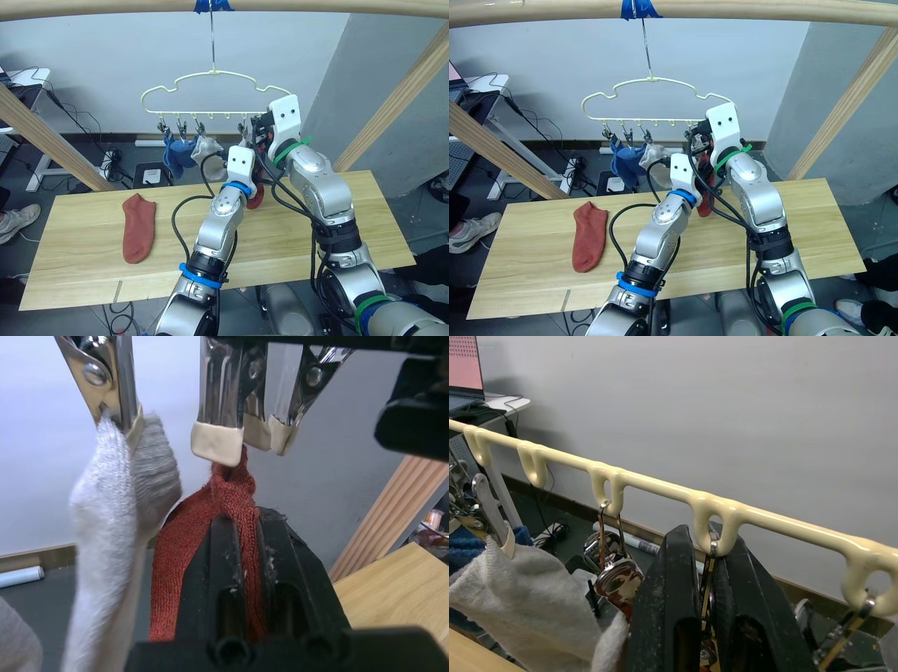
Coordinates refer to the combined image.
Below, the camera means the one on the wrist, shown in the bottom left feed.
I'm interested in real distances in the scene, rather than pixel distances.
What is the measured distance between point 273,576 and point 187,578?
2.1 cm

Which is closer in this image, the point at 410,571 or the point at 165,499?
the point at 165,499

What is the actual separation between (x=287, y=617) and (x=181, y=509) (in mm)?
82

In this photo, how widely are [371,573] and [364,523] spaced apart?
0.067 m

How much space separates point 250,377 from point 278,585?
0.247 feet

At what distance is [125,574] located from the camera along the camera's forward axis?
0.094 m

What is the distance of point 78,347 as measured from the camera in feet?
0.263

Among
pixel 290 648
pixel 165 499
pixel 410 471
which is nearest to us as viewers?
pixel 290 648

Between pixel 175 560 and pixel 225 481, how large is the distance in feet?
0.112

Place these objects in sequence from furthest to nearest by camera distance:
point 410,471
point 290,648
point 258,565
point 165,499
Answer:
point 410,471, point 165,499, point 258,565, point 290,648

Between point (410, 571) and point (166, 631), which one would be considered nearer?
point (166, 631)

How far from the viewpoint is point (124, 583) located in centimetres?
9.5

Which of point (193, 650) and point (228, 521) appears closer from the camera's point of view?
point (193, 650)

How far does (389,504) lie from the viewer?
0.325 meters

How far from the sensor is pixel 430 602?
306 mm

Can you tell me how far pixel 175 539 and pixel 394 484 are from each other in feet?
0.992

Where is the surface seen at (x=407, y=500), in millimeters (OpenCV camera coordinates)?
(204, -3, 311)

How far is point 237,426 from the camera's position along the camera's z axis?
101 millimetres

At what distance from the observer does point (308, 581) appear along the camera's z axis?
0.065 m

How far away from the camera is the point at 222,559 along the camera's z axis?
0.069 m

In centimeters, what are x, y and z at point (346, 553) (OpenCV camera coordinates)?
(16.5, 7.1, 38.3)

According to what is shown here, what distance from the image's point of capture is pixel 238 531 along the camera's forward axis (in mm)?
81

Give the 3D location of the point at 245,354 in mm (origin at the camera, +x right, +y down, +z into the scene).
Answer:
(6, -48, 89)
